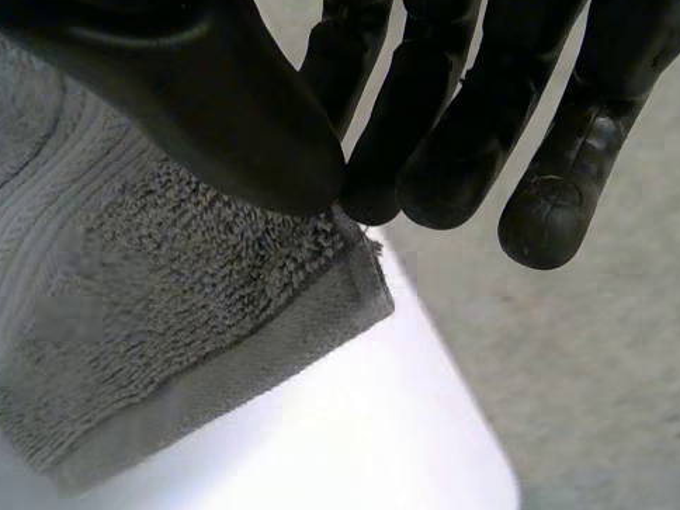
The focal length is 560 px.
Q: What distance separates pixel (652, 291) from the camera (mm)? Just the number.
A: 603
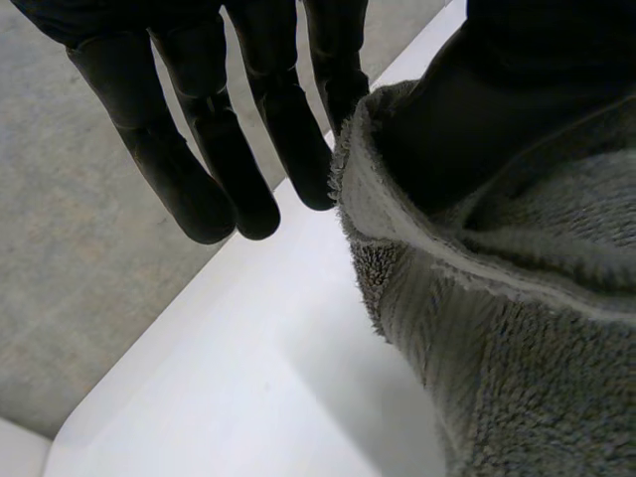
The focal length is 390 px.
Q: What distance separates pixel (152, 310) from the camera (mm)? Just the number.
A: 638
